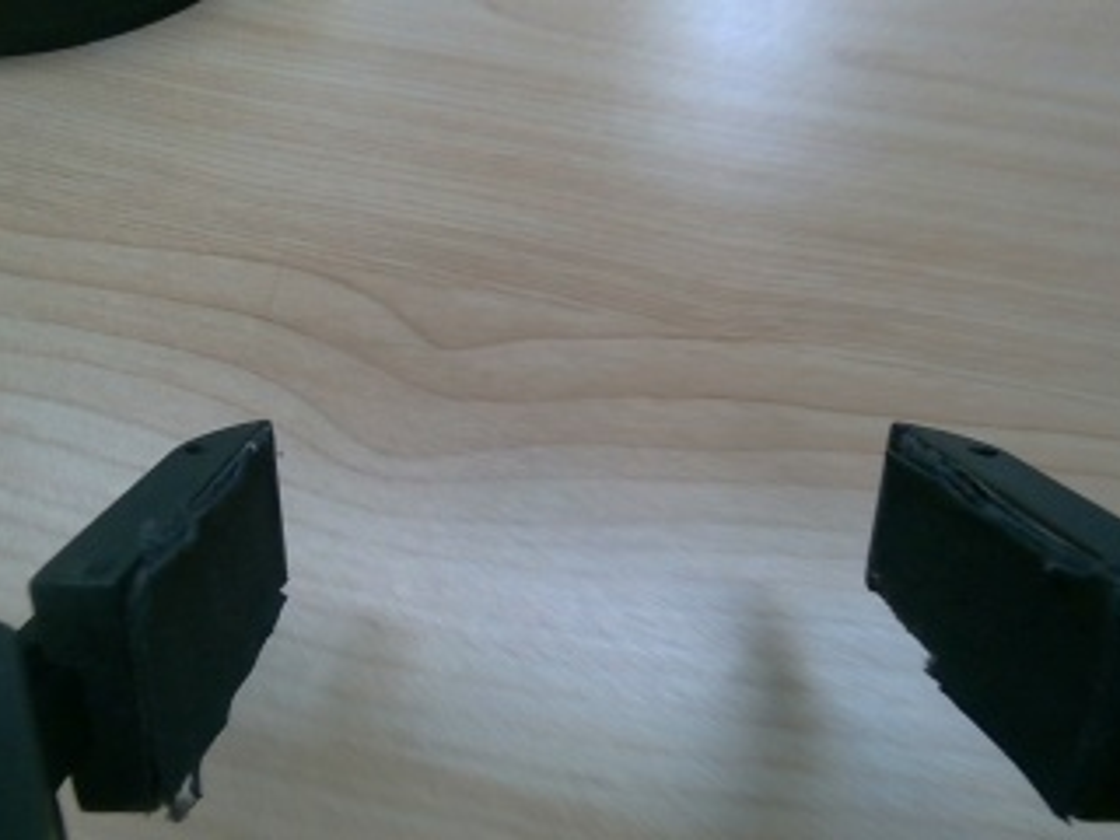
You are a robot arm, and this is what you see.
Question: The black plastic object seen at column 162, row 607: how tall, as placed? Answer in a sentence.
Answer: The black plastic object seen at column 162, row 607 stands 5.0 centimetres high.

